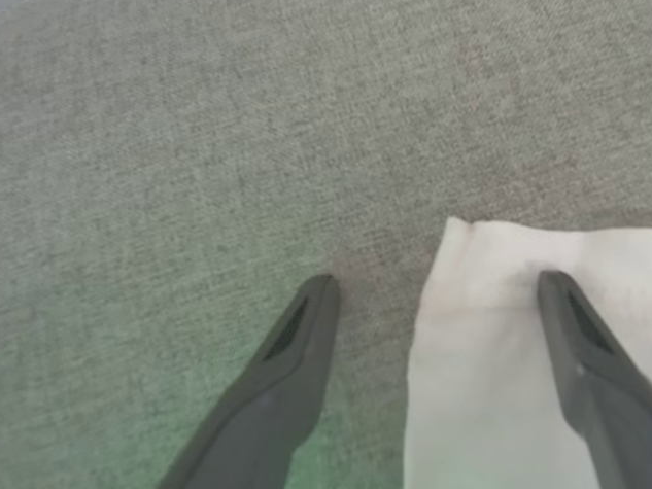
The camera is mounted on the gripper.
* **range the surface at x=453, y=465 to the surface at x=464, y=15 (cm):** 9
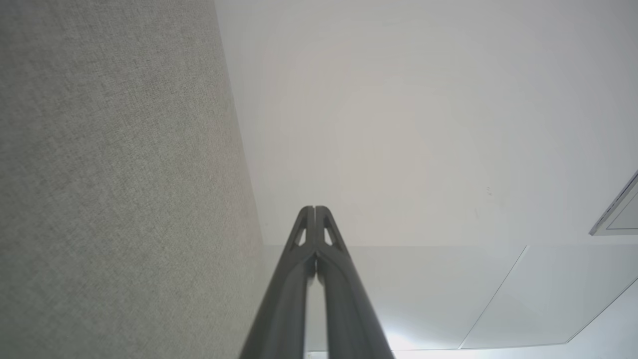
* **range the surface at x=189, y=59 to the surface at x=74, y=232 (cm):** 19
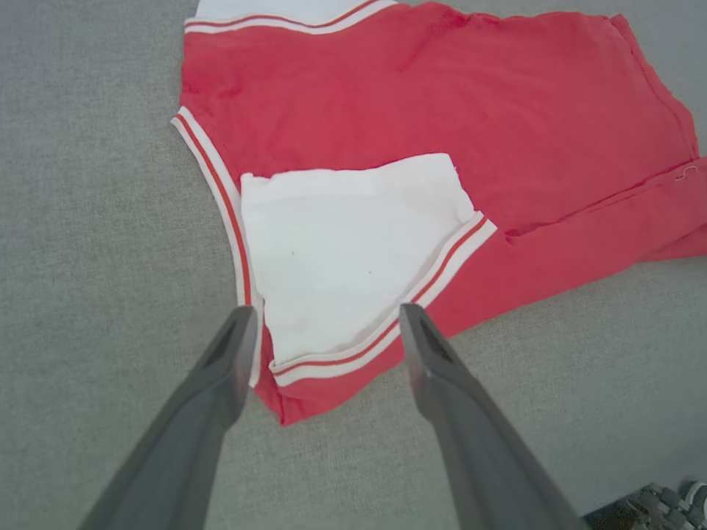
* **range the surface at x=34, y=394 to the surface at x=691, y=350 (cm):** 47
